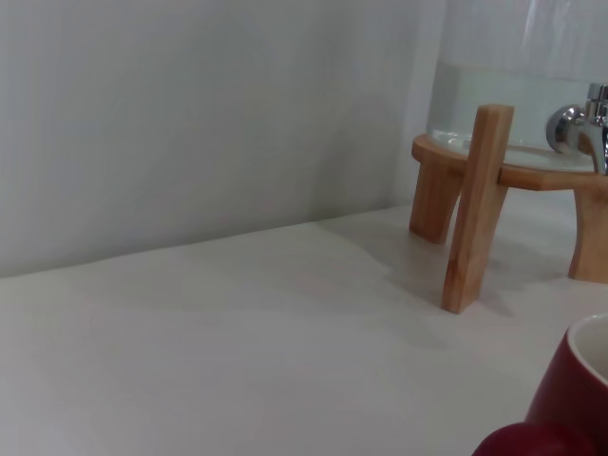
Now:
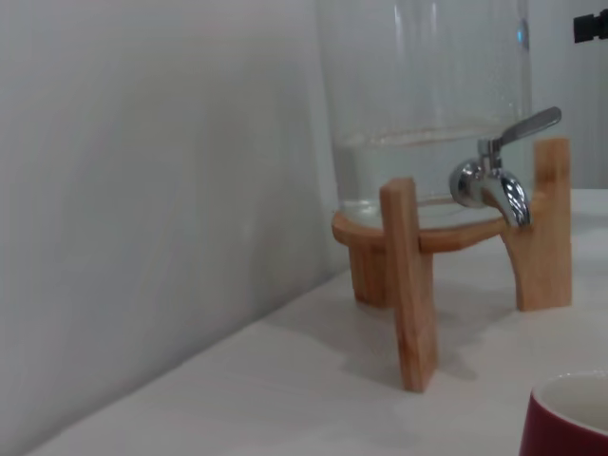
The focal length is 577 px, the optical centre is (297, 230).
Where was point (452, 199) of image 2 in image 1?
[544, 146]
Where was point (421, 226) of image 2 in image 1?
[505, 160]
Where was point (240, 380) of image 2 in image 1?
[288, 262]
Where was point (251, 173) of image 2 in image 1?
[345, 79]
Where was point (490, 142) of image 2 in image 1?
[602, 88]
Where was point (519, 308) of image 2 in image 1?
[570, 275]
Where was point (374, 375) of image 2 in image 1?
[414, 290]
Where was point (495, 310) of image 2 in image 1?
[545, 271]
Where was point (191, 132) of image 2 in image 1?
[303, 19]
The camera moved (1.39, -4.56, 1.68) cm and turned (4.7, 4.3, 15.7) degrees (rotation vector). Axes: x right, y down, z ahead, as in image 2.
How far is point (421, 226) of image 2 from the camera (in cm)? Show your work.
Match in image 1: (505, 160)
Lens distortion: small
Corrected for the turn = (505, 160) rotated by (-4.7, -4.3, -15.7) degrees = (437, 162)
Disparity in y = 162 - 226 = -64 px
Pixels from centre = 162 - 230 = -68 px
Depth = (focal length * move down - pixels from centre * move ahead) / disparity = (577 * (-4.56) - (-68) * 1.68) / (-64) = (-2631.12 - (-114.24)) / (-64) = -2516.88 / (-64) = 39.3 cm
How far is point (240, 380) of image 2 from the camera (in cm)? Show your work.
Match in image 1: (288, 262)
Lens distortion: small
Corrected for the turn = (288, 262) rotated by (-4.7, -4.3, -15.7) degrees = (260, 317)
Disparity in y = 317 - 380 = -63 px
Pixels from centre = 317 - 230 = 87 px
Depth = (focal length * move down - pixels from centre * move ahead) / disparity = (577 * (-4.56) - 87 * 1.68) / (-63) = (-2631.12 - 146.16) / (-63) = -2777.28 / (-63) = 44.1 cm
